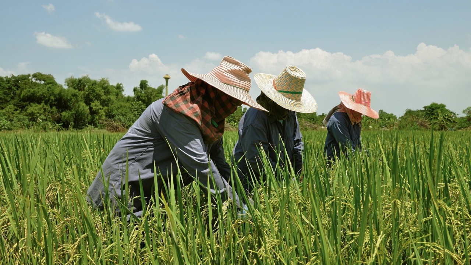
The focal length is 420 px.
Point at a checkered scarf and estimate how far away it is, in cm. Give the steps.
Position in the image: (203, 107)
Edges: (174, 90), (225, 120)
Apparent span = √((225 − 174)² + (120 − 90)²) = 59 px
Actual span ≈ 24.8 cm
Depth = focal length × actual span / apparent span = 420 × 24.8 / 59 = 176.5 cm
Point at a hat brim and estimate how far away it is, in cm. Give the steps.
Position in the image: (225, 88)
Edges: (181, 68), (267, 110)
Apparent span = √((267 − 181)² + (110 − 68)²) = 96 px
Actual span ≈ 41.8 cm
Depth = focal length × actual span / apparent span = 420 × 41.8 / 96 = 182.9 cm
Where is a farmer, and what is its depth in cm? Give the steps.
Position in the image: (177, 139)
Edges: (100, 209), (251, 70)
Apparent span = √((251 − 100)² + (209 − 70)²) = 205 px
Actual span ≈ 90.0 cm
Depth = focal length × actual span / apparent span = 420 × 90.0 / 205 = 184.4 cm
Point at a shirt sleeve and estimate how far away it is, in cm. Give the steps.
Position in the image: (193, 152)
Edges: (163, 112), (240, 206)
Apparent span = √((240 − 163)² + (206 − 112)²) = 122 px
Actual span ≈ 49.8 cm
Depth = focal length × actual span / apparent span = 420 × 49.8 / 122 = 171.4 cm
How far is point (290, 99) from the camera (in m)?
2.475
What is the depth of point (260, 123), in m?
2.388
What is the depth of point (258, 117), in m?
2.398
